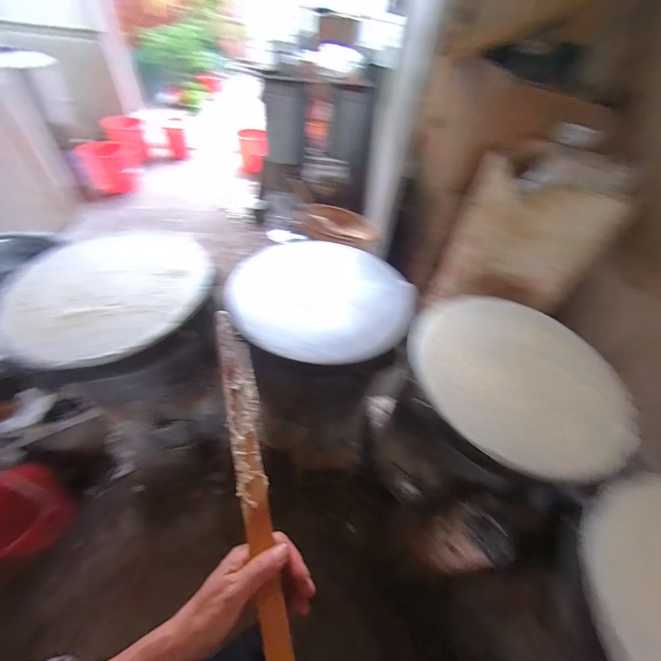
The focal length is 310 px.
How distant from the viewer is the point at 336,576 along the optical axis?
101.2 cm

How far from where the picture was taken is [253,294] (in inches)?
26.32

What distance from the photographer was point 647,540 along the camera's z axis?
481 millimetres

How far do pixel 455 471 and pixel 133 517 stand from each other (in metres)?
1.157

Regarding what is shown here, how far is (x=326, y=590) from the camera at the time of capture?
1005mm

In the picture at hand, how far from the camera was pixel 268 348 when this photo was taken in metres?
0.614

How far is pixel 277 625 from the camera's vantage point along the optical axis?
0.291 metres

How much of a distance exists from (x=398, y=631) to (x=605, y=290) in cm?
104.5

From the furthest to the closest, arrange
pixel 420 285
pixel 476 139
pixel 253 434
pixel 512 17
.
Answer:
pixel 420 285 → pixel 476 139 → pixel 512 17 → pixel 253 434

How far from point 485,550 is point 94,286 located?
94.9cm

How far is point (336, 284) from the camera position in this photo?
74.7 centimetres

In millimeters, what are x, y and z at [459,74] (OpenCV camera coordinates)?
(392, -780, 949)

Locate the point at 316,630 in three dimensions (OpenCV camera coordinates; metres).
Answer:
(-0.043, 0.915, 0.950)

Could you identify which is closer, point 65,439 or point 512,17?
point 512,17

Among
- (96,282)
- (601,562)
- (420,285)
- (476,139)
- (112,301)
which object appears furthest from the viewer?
(420,285)

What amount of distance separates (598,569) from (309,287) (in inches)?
25.95

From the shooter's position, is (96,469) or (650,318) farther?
(96,469)

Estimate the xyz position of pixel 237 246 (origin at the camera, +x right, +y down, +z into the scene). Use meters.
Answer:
(-0.606, -0.547, 2.028)

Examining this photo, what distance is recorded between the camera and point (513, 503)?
54.5cm

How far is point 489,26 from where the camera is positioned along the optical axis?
2.774 feet

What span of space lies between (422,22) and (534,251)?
111.7cm

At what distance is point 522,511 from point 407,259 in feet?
3.119

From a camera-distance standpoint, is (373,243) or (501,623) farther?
(373,243)
